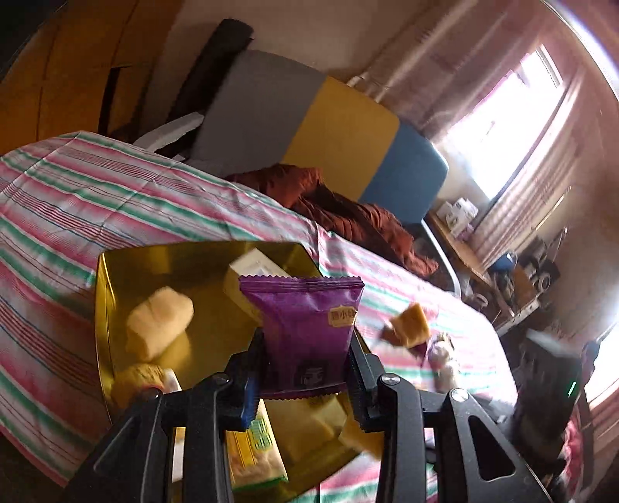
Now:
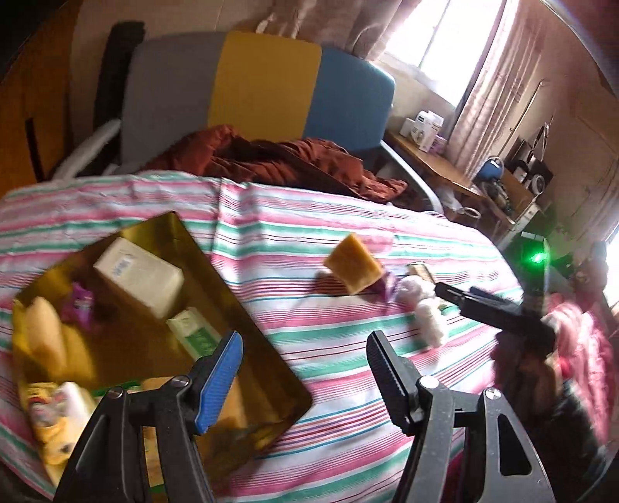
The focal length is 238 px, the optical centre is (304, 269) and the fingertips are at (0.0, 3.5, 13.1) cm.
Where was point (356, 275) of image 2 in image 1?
[414, 333]
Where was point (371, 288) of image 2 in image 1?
[418, 345]
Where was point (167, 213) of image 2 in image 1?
[288, 241]
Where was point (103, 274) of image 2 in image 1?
[236, 275]
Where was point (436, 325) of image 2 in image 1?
[455, 382]
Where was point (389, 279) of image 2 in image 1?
[429, 342]
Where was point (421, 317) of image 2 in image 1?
[445, 375]
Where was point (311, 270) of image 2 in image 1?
[380, 322]
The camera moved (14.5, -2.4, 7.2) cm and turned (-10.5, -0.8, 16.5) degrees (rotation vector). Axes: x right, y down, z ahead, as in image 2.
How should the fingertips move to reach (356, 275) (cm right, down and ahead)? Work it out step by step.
In image 1: (414, 333)
Lens distortion: too large to triangulate
Estimated depth ≈ 31.1 cm
Right of the camera ≈ 7.0 cm
Down from the camera ≈ 0.7 cm
From the fingertips = (right, down, depth) - fingertips = (7.0, 0.7, 31.1) - (0.0, 3.5, 13.1) = (7.0, -2.8, 18.0) cm
Would closing now pinch that exact spot? no
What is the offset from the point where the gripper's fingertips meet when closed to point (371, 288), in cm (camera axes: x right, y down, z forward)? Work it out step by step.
In image 1: (418, 345)
Lens distortion: too large to triangulate
Estimated depth ≈ 35.7 cm
Right of the camera ≈ 10.3 cm
Down from the camera ≈ 2.9 cm
From the fingertips = (right, down, depth) - fingertips = (10.3, 2.9, 35.7) - (0.0, 3.5, 13.1) = (10.3, -0.6, 22.6) cm
Would closing now pinch that exact spot? no
